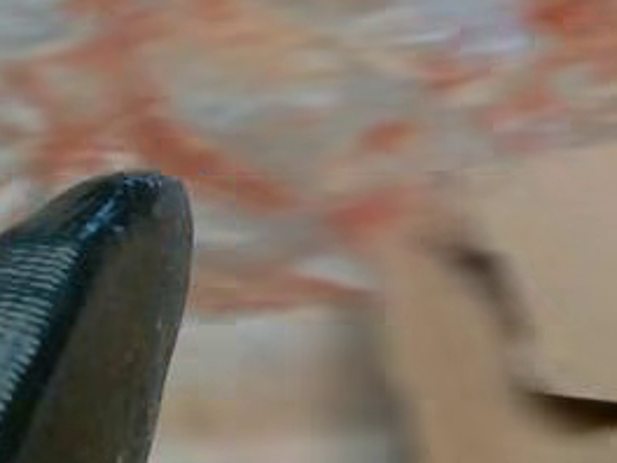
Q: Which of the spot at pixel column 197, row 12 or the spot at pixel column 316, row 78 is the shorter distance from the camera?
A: the spot at pixel column 316, row 78
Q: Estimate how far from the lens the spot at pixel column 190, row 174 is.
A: 35.6 cm
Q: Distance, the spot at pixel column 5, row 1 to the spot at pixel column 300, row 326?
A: 38.2 cm
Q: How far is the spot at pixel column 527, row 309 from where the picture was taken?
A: 24.0 cm
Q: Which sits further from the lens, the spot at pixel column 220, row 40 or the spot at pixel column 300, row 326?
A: the spot at pixel column 220, row 40
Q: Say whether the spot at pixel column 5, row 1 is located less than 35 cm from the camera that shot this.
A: no
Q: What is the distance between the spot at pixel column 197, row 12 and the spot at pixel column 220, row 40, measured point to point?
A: 5.0 cm
